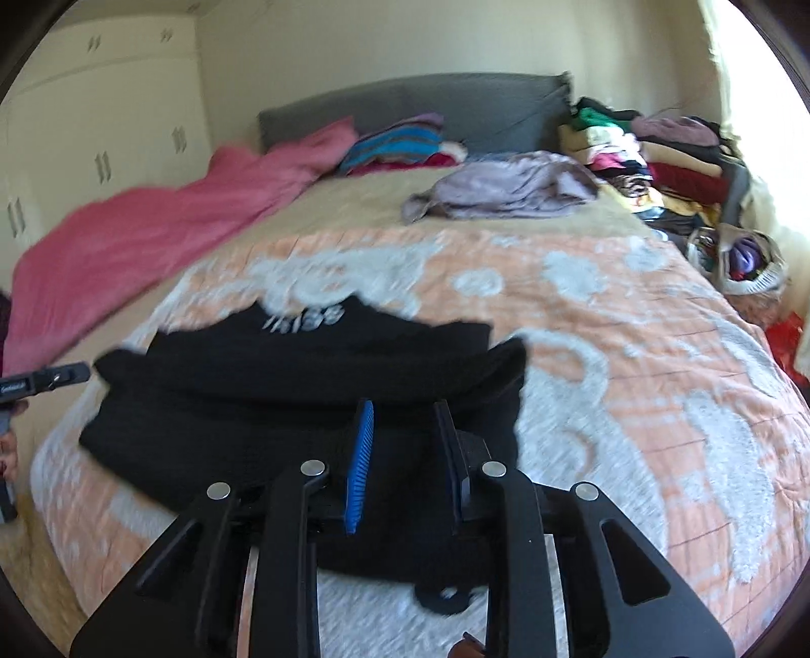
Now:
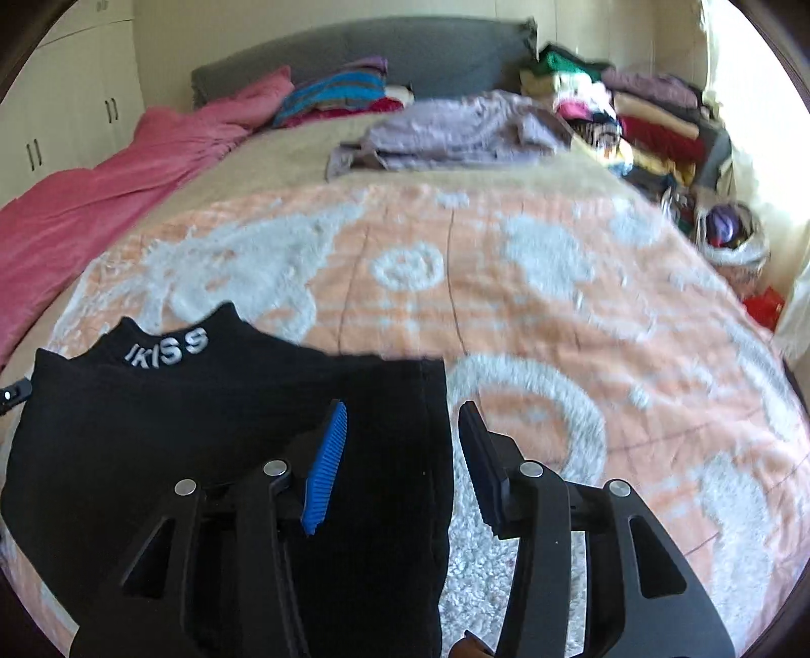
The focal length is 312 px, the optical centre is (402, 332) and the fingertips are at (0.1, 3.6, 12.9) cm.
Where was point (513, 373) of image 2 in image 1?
[548, 337]
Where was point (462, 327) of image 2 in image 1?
[516, 315]
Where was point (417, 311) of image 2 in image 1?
[485, 306]
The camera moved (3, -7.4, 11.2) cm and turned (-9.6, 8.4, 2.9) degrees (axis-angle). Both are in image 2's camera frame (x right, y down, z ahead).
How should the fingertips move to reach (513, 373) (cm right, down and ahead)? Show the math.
In image 1: (548, 337)
Lens distortion: small
Without the rotation = (548, 337) rotated by (9.6, -8.4, -2.9) degrees = (496, 279)
Parallax in y = 279 - 373 = -94 px
Pixels from centre = 279 - 332 = -53 px
Depth = (focal length * move down - pixels from centre * move ahead) / parallax = (312 * (-7.4) - (-53) * 11.2) / (-94) = (-2308.8 - (-593.6)) / (-94) = -1715.2 / (-94) = 18.2 cm
Right of the camera: about 6.9 cm
Down from the camera: about 2.6 cm
Offset = (right, down, depth) - fingertips = (6.9, 2.6, 18.2) - (0.1, 3.6, 12.9) = (6.8, -1.0, 5.3) cm
Between the fingers? no
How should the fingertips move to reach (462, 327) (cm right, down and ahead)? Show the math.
In image 1: (516, 315)
Lens distortion: small
Without the rotation = (516, 315) rotated by (9.6, -8.4, -2.9) degrees = (466, 259)
Parallax in y = 259 - 327 = -68 px
Pixels from centre = 259 - 332 = -73 px
Depth = (focal length * move down - pixels from centre * move ahead) / parallax = (312 * (-7.4) - (-73) * 11.2) / (-68) = (-2308.8 - (-817.6)) / (-68) = -1491.2 / (-68) = 21.9 cm
Right of the camera = (x - centre x) * depth / focal length = (462 - 402) * 21.9 / 312 = 4.2 cm
Down from the camera = (y - centre y) * depth / focal length = (327 - 332) * 21.9 / 312 = -0.4 cm
Offset = (right, down, depth) - fingertips = (4.2, -0.4, 21.9) - (0.1, 3.6, 12.9) = (4.1, -4.0, 9.0) cm
Between the fingers? no
